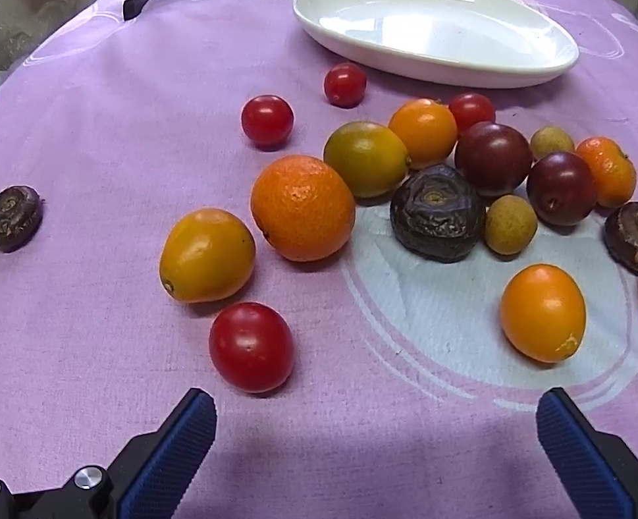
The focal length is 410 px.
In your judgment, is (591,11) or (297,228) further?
(591,11)

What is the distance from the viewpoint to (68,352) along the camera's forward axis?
0.159m

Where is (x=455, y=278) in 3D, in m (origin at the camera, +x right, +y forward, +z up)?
(0.060, 0.172, -0.008)

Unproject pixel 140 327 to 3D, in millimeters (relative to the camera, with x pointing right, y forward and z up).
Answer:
(-80, 166, -29)

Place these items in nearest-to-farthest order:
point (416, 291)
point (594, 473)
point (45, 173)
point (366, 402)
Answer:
point (594, 473) < point (366, 402) < point (416, 291) < point (45, 173)

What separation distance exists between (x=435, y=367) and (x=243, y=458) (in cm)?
8.0

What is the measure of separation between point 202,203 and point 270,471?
137 millimetres

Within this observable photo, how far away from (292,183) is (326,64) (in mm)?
182

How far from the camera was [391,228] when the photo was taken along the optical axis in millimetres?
191

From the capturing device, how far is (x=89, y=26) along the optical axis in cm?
40.1

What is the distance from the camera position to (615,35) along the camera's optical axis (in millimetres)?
364

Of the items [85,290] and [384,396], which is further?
[85,290]

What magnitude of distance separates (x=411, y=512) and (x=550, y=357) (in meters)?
0.077

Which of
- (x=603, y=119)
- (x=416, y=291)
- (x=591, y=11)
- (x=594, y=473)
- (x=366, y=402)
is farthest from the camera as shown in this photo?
(x=591, y=11)

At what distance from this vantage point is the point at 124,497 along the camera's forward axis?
6.5 cm

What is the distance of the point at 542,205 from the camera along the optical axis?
0.183m

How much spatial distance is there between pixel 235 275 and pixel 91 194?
129 mm

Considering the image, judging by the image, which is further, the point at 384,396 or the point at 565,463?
the point at 384,396

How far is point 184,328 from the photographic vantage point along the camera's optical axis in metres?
0.164

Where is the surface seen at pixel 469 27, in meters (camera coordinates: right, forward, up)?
(0.140, 0.335, 0.234)

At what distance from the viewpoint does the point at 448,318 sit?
160 mm

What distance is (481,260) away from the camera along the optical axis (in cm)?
17.8

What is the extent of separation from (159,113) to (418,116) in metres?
0.179
